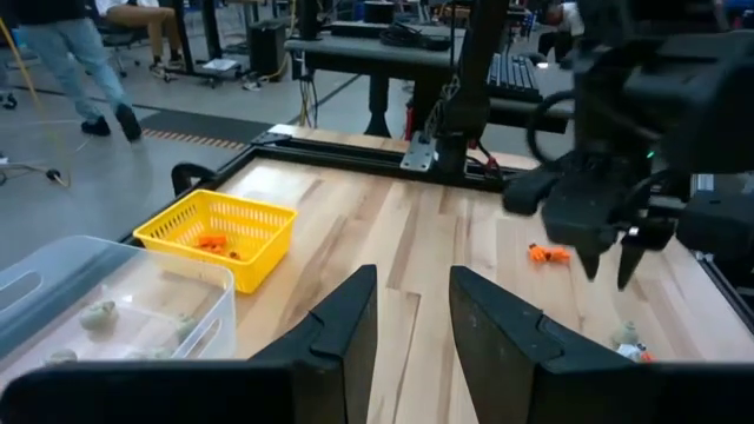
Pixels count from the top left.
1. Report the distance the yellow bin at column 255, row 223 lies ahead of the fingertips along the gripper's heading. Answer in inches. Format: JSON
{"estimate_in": 14.4}
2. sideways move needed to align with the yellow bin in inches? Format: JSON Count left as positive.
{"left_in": 6.9}
